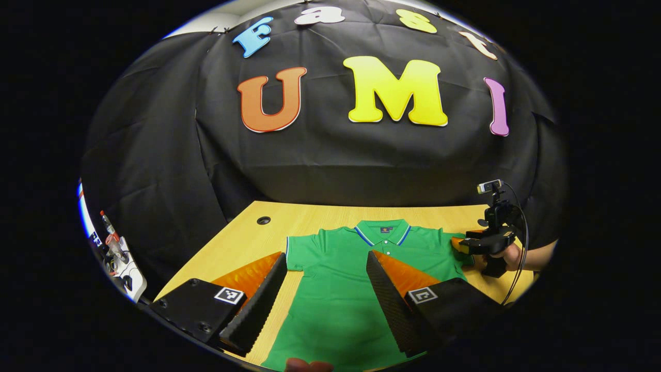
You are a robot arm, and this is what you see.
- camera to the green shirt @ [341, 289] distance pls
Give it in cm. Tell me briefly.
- The depth of the green shirt @ [341, 289] is 27.7 cm.
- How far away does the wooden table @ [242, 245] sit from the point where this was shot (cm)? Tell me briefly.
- Measured from the camera, the wooden table @ [242, 245] is 41.6 cm away.
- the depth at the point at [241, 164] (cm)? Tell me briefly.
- The distance from the camera to the point at [241, 164] is 62.3 cm.
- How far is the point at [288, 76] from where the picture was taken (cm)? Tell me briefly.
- The estimated depth of the point at [288, 76] from the camera is 45.4 cm.
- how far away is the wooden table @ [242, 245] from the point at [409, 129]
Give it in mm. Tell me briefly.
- The point at [409, 129] and the wooden table @ [242, 245] sit about 660 mm from each other.
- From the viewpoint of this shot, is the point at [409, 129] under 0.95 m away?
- yes
